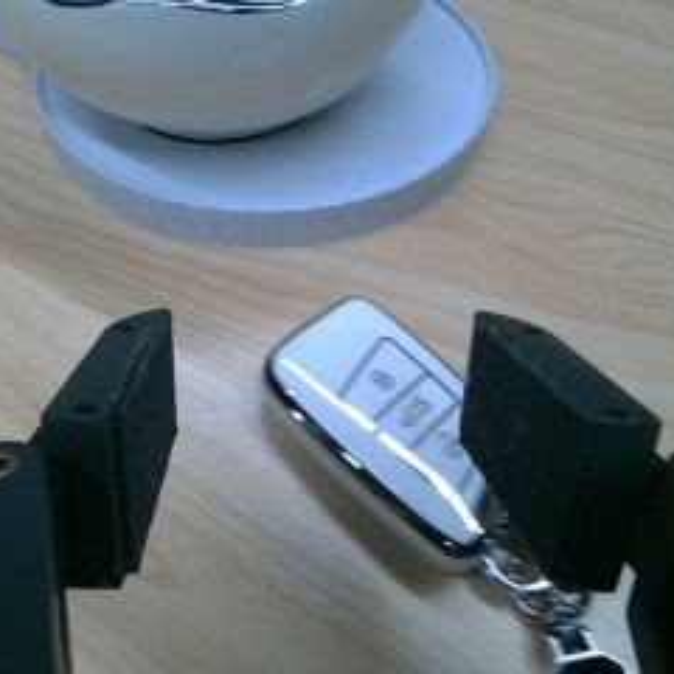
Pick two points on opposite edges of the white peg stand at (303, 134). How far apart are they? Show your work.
Real span ≈ 14.6 cm
Endpoints: (70, 176), (493, 101)
Apparent span = √((493 − 70)² + (176 − 101)²) = 430 px
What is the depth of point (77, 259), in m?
0.186
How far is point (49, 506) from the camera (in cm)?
6.2
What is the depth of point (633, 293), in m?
0.182
